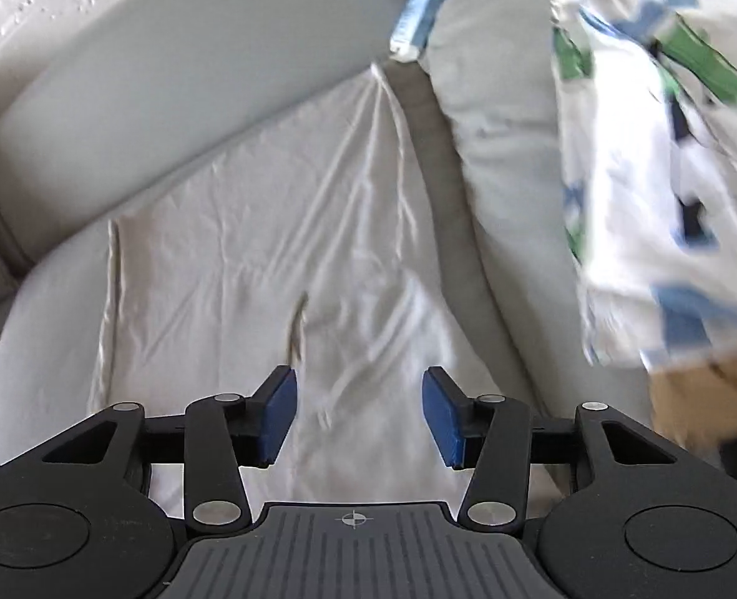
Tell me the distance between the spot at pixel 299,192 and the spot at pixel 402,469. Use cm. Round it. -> ~27 cm
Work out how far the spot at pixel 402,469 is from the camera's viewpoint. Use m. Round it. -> ~0.24 m
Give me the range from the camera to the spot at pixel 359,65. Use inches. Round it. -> ~19 in
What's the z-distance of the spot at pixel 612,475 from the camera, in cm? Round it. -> ~6 cm
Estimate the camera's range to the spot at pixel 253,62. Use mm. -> ~487 mm
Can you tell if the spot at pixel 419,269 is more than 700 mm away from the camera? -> no
